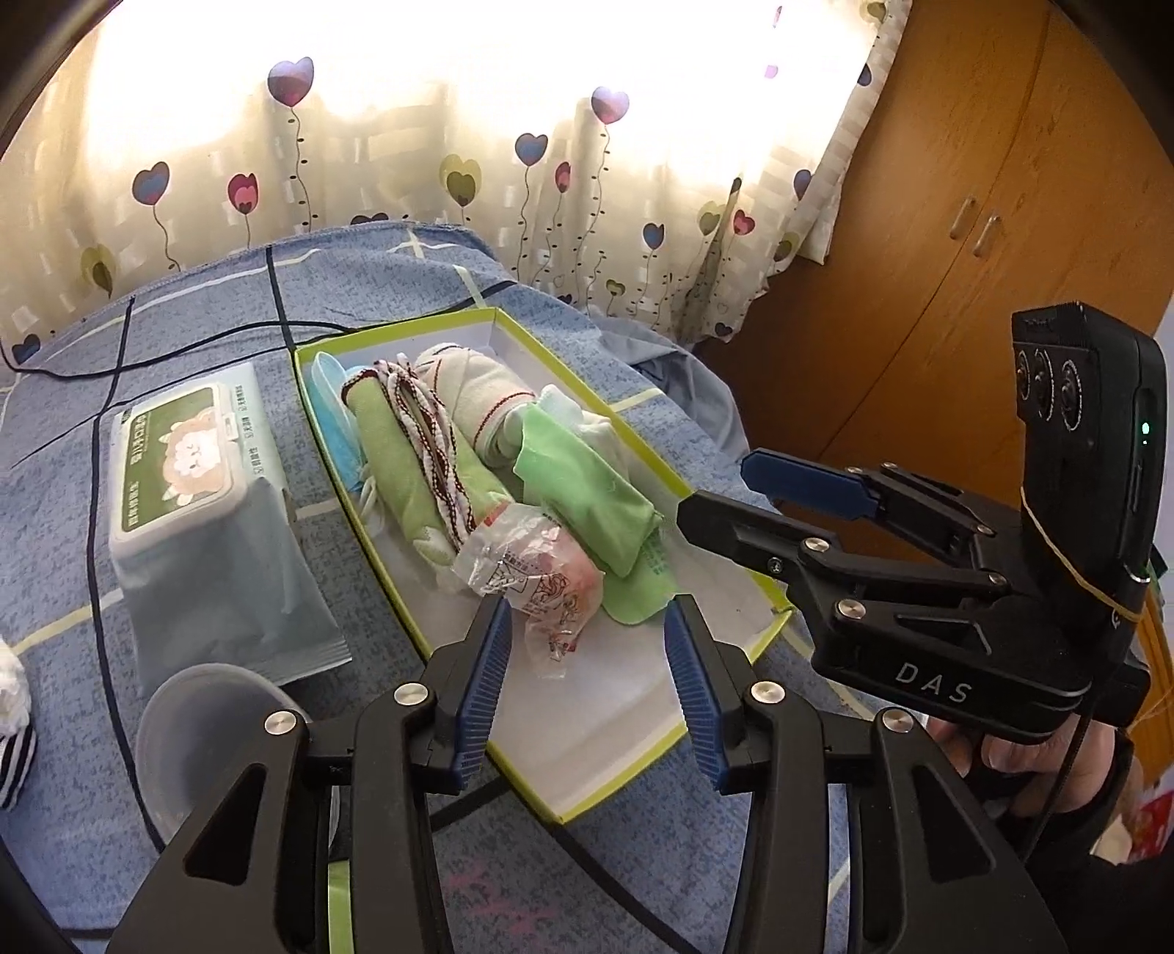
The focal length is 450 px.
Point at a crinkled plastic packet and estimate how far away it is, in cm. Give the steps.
Pixel: (539, 579)
Opposite edges: (484, 521), (581, 630)
Span in pixels = √((581 - 484)² + (630 - 521)²) = 146 px
Actual span ≈ 6.0 cm
Distance = focal length · actual span / span in pixels = 450 · 6.0 / 146 = 18.5 cm
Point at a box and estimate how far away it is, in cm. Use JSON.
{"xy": [599, 722], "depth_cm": 17.6}
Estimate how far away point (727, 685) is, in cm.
8.0
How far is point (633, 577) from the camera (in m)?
0.220
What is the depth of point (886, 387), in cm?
72.9
